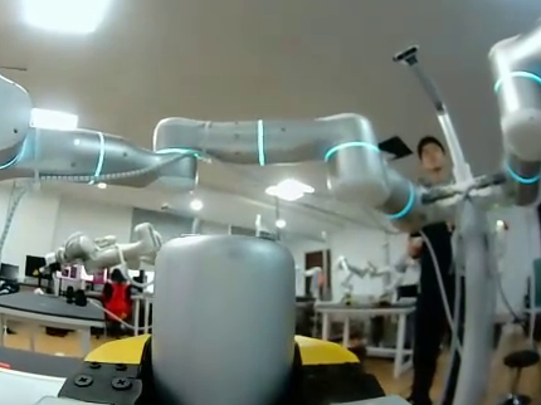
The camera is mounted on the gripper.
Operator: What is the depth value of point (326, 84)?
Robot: roughly 7.3 ft
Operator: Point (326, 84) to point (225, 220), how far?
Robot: roughly 11.1 ft
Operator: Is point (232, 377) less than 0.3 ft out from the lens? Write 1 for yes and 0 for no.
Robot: 1
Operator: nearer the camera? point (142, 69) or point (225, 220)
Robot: point (142, 69)
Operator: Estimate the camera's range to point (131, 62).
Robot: roughly 5.8 ft
